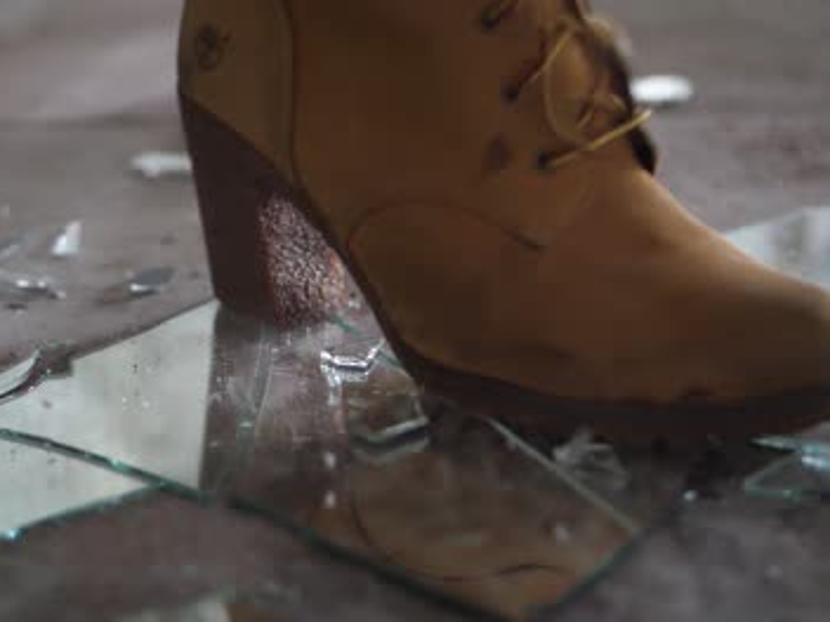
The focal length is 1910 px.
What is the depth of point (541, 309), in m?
0.577
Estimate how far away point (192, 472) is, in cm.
59.9
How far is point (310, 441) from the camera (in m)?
0.609
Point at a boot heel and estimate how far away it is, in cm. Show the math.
Location: (258, 229)
Opposite edges: (182, 97), (310, 321)
Apparent size = sqrt((310 - 182)^2 + (321 - 97)^2) = 258 px
True size: about 9.0 cm
Depth = focal length * true size / apparent size = 1910 * 9.0 / 258 = 66.6 cm
